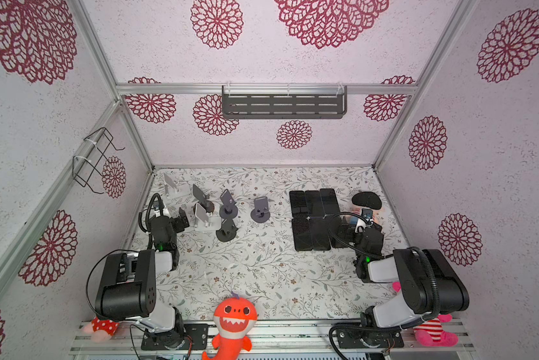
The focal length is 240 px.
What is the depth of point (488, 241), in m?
0.700
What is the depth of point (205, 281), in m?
0.868
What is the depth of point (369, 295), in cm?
84.1
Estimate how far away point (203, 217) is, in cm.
99.4
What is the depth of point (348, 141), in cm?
116.8
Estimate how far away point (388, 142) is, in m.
1.150
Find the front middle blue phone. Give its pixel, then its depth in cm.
(314, 199), 109.7 cm
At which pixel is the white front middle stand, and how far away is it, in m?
(201, 214), 0.982 m
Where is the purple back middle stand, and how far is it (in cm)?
(260, 214), 100.4 cm
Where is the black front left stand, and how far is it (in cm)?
(228, 231), 95.2 cm
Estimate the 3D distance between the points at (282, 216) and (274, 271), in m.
0.248
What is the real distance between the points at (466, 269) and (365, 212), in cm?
35.1
